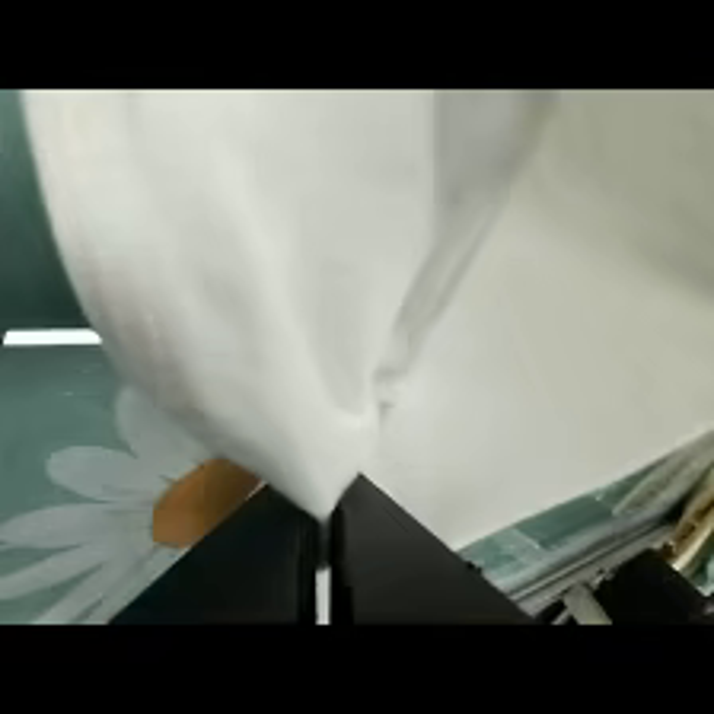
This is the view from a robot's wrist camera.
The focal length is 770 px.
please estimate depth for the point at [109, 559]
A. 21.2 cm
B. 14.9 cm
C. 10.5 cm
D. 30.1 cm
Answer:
A
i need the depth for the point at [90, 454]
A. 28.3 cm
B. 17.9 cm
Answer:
B
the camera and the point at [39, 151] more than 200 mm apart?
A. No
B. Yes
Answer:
A
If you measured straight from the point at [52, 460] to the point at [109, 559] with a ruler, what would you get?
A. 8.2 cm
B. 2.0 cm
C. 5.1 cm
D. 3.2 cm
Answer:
C
